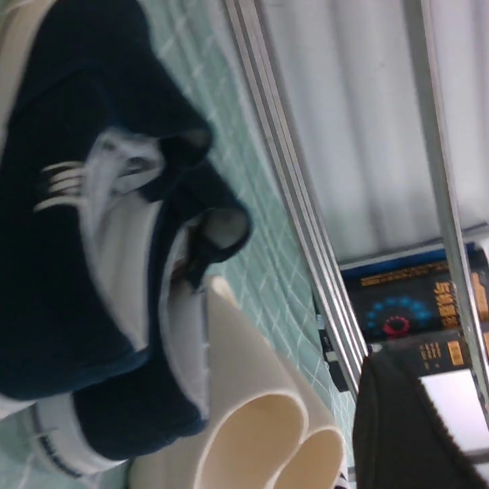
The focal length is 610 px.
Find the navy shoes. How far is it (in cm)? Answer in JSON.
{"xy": [53, 257], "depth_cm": 22.2}
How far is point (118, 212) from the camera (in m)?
0.288
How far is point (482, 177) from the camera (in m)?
0.778
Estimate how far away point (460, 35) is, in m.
0.688
